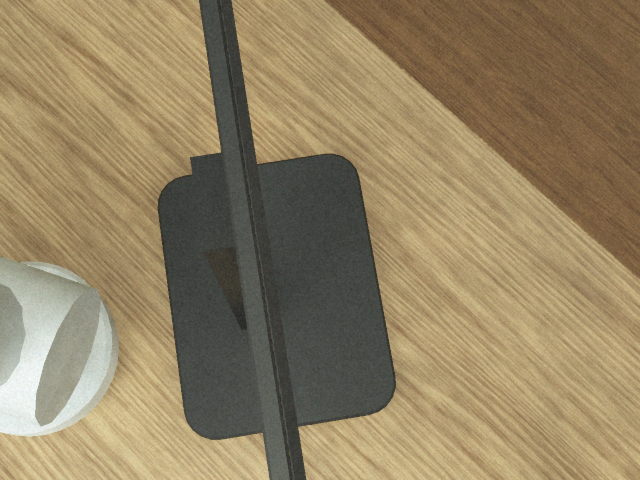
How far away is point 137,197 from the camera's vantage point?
86.2 centimetres

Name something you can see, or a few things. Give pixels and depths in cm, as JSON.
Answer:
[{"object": "monitor", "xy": [306, 273], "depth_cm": 83.5}]

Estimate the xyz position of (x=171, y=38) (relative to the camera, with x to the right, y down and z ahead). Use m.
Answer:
(-0.130, -0.176, 0.897)

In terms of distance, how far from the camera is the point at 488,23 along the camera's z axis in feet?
5.371

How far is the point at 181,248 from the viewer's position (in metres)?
0.840

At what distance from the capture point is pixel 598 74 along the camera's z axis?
161.5 centimetres

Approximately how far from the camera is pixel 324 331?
82.3cm

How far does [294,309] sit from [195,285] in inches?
3.27

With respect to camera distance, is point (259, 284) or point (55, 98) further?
point (55, 98)

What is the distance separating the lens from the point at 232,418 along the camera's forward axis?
31.74 inches

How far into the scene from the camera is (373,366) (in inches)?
32.12

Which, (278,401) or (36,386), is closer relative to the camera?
(278,401)

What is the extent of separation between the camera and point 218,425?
805mm

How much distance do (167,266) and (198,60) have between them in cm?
18.7

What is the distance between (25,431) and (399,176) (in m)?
0.363

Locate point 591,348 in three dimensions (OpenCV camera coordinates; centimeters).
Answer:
(22.0, 8.8, 82.9)

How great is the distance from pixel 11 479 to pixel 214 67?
524 mm

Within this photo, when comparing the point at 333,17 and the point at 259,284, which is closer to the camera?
the point at 259,284
